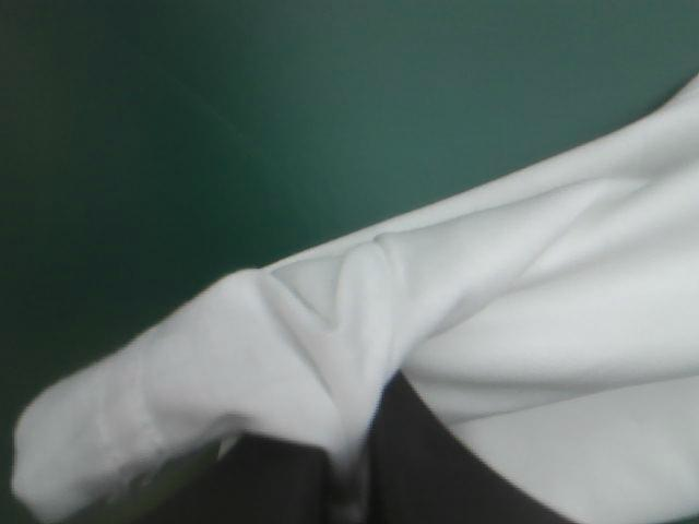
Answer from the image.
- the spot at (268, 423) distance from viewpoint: 0.082 meters
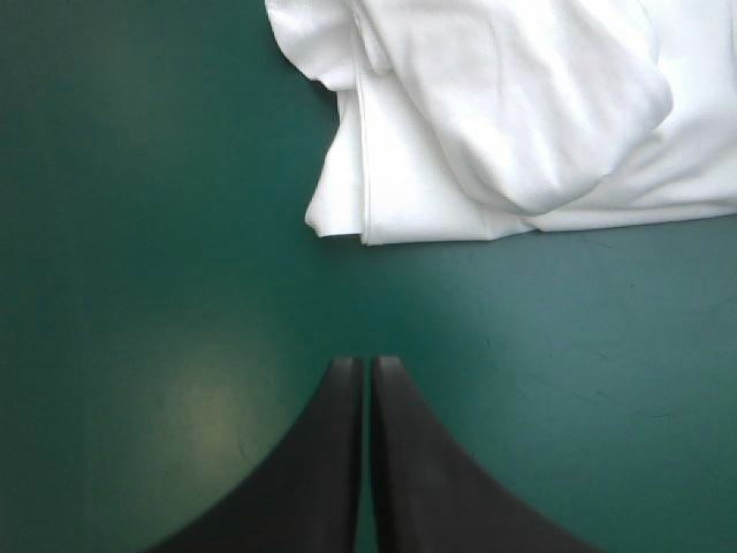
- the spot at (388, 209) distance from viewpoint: 0.307 meters
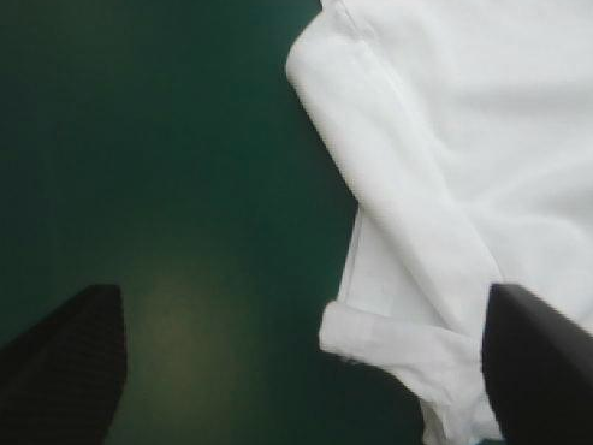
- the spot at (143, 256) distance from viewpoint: 0.331 meters
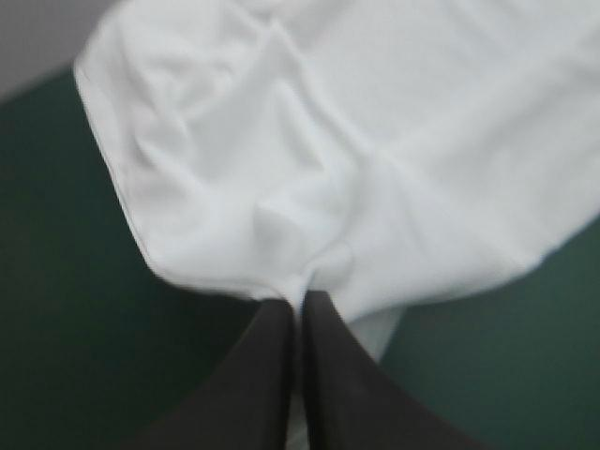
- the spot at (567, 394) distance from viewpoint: 0.245 meters
